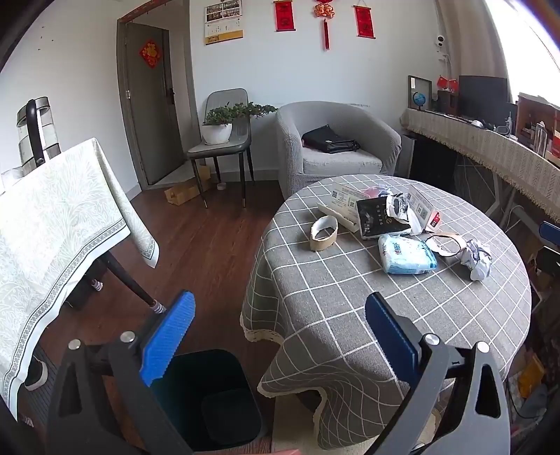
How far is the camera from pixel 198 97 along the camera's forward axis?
145.0 cm

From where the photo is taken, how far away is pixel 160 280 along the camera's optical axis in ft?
3.090

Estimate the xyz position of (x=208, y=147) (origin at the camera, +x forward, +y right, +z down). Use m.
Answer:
(1.316, -0.467, -0.567)

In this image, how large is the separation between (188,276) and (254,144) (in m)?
1.165

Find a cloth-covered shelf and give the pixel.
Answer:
[490,147]

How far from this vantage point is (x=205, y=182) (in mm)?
1736

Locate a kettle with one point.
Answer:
(35, 132)

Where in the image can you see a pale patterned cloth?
[53,227]

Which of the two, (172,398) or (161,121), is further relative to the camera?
(161,121)

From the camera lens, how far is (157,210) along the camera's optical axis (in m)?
1.569

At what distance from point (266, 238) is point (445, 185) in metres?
1.814

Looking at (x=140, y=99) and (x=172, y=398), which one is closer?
(x=172, y=398)

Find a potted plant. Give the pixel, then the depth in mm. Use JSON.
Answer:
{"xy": [217, 129], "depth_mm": 1287}

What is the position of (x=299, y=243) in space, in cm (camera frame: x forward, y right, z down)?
(28.8, 2.9, 1.5)

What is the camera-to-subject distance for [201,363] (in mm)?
410

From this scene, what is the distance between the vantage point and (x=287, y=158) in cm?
105.8

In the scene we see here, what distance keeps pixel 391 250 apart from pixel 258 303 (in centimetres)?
20.0

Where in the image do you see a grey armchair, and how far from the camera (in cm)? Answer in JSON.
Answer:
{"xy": [341, 162], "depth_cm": 108.9}

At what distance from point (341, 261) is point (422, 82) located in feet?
6.274

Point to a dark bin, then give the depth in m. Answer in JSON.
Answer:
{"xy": [209, 401], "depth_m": 0.486}

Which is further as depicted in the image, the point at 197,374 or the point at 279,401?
the point at 279,401

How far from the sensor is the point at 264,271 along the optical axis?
0.281 meters

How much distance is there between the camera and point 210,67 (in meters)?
1.291
